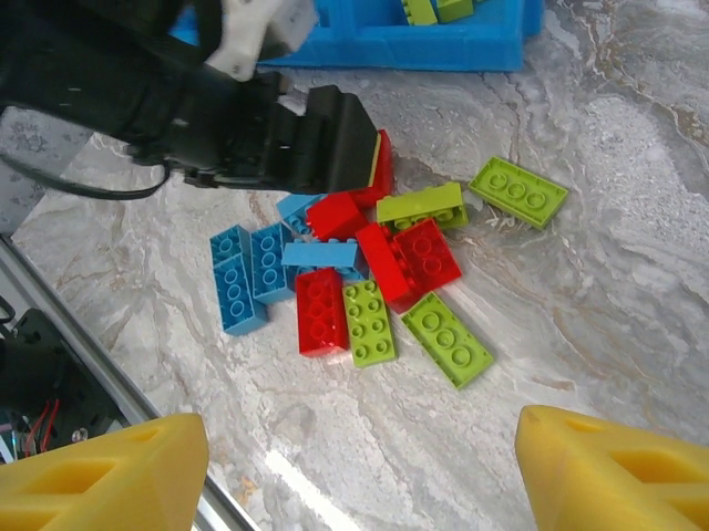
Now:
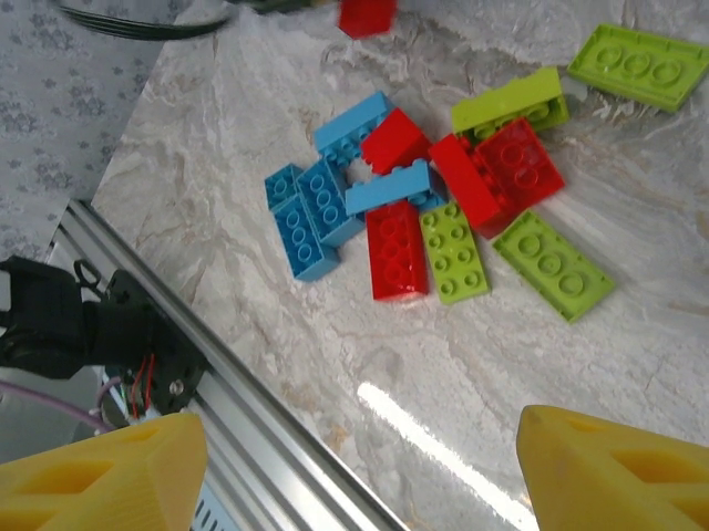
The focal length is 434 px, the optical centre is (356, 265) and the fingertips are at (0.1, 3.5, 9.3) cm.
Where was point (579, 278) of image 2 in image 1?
[467, 351]
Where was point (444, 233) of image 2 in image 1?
[362, 305]
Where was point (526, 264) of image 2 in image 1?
[427, 337]
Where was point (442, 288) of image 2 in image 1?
[356, 352]
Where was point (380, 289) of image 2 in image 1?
[305, 343]
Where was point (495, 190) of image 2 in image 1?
[407, 273]
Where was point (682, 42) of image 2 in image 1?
[547, 180]
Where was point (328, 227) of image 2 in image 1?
[266, 287]
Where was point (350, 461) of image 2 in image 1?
[256, 515]
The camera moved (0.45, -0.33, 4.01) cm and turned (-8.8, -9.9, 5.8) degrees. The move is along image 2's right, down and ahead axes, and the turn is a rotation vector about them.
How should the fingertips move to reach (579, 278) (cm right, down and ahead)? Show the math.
In image 1: (467, 351)
Lens distortion: small
Without the rotation = (467, 351) rotated by (8.8, 9.9, -5.8) degrees = (554, 270)
Disparity in x = 554 − 579 = -25 px
Pixels from centre = 554 − 356 = 198 px
Depth = (focal length × move right − pixels from centre × move ahead) / disparity = (434 × 0.45 − 198 × 4.01) / (-25) = (195.3 − 793.98) / (-25) = -598.68 / (-25) = 23.9 cm
Right of the camera ≈ 12.4 cm
Down from the camera ≈ 0.7 cm
Offset = (right, down, depth) − fingertips = (12.4, 0.7, 23.9) − (0.1, 3.5, 9.3) = (12.3, -2.8, 14.6) cm
Between the fingers? no
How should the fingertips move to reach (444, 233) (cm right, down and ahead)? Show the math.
In image 1: (362, 305)
Lens distortion: small
Without the rotation = (362, 305) rotated by (8.8, 9.9, -5.8) degrees = (439, 234)
Disparity in x = 439 − 444 = -5 px, too small to triangulate
Estimated depth ≈ 28.4 cm
Right of the camera = (x − centre x) × depth / focal length = (444 − 356) × 28.4 / 434 = 5.8 cm
Down from the camera = (y − centre y) × depth / focal length = (233 − 265) × 28.4 / 434 = -2.1 cm
Offset = (right, down, depth) − fingertips = (5.8, -2.1, 28.4) − (0.1, 3.5, 9.3) = (5.7, -5.6, 19.1) cm
Between the fingers? no
